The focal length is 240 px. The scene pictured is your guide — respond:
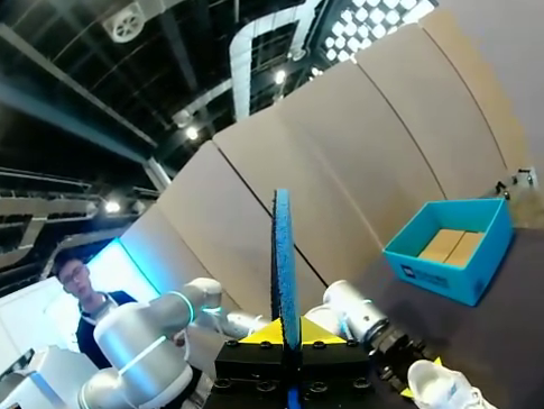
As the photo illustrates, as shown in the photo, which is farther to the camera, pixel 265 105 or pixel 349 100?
pixel 265 105

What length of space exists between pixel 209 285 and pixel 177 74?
5.722 m

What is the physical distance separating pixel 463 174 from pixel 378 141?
91.5 cm

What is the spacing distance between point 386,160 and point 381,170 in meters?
0.099

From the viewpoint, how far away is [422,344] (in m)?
0.376

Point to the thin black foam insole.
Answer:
(284, 280)

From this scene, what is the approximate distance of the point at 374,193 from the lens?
1.918m

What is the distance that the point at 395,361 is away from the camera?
0.386 meters

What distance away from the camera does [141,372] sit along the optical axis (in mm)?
264

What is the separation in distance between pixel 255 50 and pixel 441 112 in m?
5.258

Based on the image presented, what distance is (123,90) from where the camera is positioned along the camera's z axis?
3.951 m

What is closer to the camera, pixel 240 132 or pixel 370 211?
pixel 240 132

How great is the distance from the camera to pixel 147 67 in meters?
3.907

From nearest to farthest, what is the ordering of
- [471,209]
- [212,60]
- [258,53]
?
1. [471,209]
2. [212,60]
3. [258,53]

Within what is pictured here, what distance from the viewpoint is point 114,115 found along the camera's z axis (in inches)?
170.52

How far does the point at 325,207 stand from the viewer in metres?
1.875

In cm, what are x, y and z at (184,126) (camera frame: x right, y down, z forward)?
(-247.2, -222.5, 610.0)

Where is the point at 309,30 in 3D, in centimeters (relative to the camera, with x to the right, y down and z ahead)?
(84.0, -471.5, 505.8)
